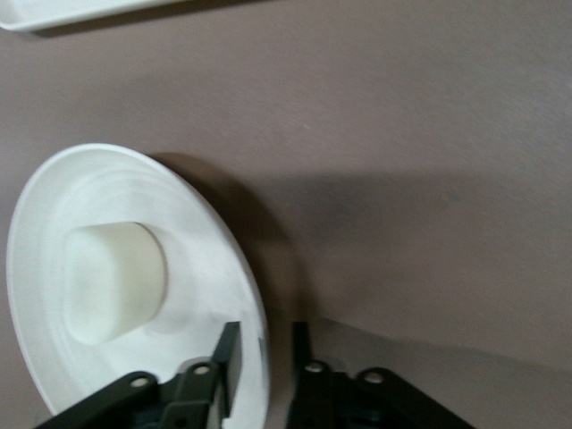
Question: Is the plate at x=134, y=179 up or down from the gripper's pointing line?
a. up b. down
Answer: a

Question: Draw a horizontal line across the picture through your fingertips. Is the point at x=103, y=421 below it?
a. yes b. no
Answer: a

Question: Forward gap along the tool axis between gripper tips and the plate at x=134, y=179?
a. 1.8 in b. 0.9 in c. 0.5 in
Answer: b

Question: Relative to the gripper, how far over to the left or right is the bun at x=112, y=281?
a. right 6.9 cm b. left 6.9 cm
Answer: b

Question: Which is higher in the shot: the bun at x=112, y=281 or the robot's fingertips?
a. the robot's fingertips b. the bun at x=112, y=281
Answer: b

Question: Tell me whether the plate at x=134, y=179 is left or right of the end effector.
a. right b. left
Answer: b

